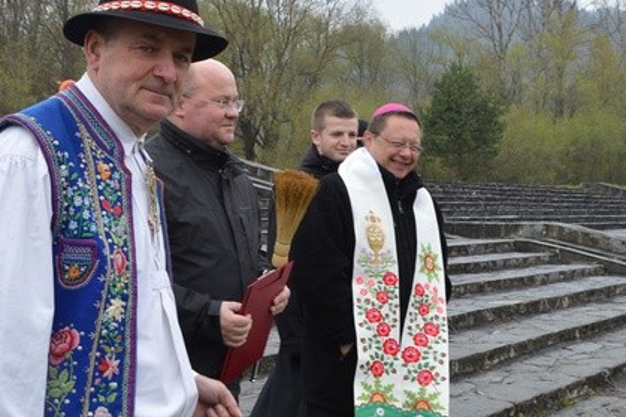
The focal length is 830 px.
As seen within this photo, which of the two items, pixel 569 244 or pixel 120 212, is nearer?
pixel 120 212

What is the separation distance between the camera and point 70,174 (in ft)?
5.21

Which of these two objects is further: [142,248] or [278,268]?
[278,268]

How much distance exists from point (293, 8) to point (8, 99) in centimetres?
1137

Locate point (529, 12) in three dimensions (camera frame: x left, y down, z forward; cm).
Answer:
(-1223, -1102, 4717)

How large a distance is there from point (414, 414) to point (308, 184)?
1.09 meters

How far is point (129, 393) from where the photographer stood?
163 cm

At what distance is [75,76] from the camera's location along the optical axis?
27.6 meters

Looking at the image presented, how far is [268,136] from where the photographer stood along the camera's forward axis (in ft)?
105

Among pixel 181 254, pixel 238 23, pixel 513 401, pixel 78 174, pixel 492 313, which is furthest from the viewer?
pixel 238 23

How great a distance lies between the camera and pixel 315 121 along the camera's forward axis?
4.56 m

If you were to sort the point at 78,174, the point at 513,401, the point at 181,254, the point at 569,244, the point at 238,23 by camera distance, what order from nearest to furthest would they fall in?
the point at 78,174, the point at 181,254, the point at 513,401, the point at 569,244, the point at 238,23

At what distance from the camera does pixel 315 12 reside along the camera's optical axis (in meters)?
32.2

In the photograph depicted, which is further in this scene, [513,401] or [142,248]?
[513,401]

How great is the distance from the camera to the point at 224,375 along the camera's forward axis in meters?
2.74

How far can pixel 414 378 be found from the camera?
3.56 m

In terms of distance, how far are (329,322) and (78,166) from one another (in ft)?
6.60

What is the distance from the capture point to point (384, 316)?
3.56m

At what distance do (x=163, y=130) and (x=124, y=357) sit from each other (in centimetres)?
147

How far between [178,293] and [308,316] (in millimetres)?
924

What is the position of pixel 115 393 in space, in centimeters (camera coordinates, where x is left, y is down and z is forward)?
(39, 36, 161)

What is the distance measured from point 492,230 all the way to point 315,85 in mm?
18596

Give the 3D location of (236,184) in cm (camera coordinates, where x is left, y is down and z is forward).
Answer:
(29, -9, 313)
